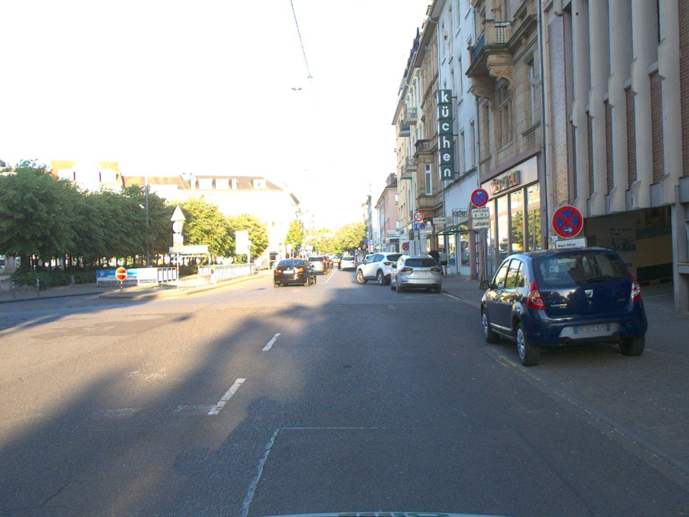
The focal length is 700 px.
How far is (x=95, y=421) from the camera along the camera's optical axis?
6.81 meters

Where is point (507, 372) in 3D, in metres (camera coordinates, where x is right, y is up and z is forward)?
(2.17, -1.45, 9.23)

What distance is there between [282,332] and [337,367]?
4.44 metres

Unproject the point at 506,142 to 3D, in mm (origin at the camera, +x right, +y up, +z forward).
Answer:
(6541, 4464, 27968)

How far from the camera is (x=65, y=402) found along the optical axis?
7875mm

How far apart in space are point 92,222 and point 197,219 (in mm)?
19770

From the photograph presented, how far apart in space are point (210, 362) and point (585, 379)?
17.2 feet

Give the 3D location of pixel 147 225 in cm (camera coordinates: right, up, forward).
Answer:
(-1760, 283, 6254)

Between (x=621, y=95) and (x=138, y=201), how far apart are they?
54.2m

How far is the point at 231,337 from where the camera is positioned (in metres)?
13.4

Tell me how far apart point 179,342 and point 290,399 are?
608 cm

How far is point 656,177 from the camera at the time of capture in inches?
586

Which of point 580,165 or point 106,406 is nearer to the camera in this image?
point 106,406

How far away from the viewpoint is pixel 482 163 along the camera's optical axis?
106 ft

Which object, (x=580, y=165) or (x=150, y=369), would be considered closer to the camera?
(x=150, y=369)

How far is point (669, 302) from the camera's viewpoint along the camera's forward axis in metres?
15.7

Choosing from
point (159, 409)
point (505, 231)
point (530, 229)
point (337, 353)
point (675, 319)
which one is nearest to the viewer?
point (159, 409)

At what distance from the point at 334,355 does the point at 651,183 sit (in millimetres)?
8517

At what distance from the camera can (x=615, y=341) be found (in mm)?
9765

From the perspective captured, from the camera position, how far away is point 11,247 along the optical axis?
41411 mm

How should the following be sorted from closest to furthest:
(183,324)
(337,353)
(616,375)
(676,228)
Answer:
(616,375), (337,353), (676,228), (183,324)

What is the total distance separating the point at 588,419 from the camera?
6600mm

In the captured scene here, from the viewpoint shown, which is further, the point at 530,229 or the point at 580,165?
the point at 530,229
